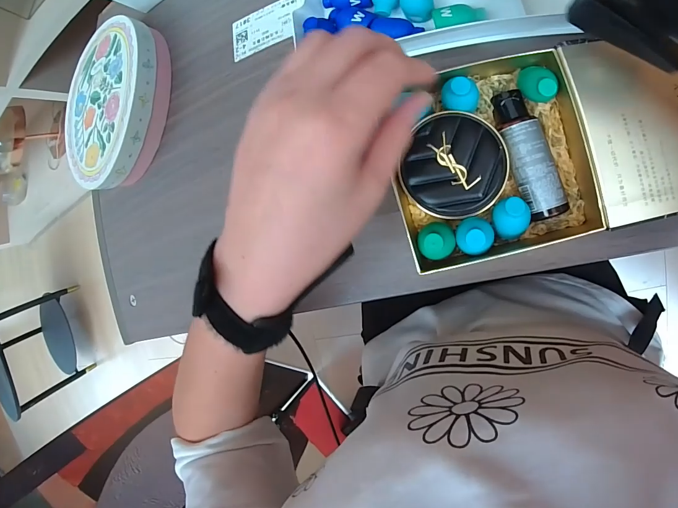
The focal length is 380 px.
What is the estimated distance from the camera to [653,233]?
23.0 cm

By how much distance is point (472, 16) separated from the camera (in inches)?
9.48

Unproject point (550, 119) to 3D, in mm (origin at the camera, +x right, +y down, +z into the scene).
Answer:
(145, -102, 231)

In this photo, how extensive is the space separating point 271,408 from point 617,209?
3.050 feet

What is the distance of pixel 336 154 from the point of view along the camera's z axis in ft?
0.47

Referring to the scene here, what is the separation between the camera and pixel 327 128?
0.14 metres

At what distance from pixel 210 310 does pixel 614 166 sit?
0.818ft

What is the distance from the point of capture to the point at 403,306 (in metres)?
0.41

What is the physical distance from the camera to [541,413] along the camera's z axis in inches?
6.06

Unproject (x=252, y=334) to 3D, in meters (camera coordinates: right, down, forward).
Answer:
(-0.047, 0.041, 0.194)

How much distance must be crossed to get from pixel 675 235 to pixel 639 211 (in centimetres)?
9.3

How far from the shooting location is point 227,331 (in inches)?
7.60

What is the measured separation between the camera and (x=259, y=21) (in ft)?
1.09

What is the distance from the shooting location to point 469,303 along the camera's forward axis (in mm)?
356

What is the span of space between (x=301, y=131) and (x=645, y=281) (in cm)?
103.2

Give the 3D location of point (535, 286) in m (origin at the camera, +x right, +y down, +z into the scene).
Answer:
(0.199, 0.032, 0.349)
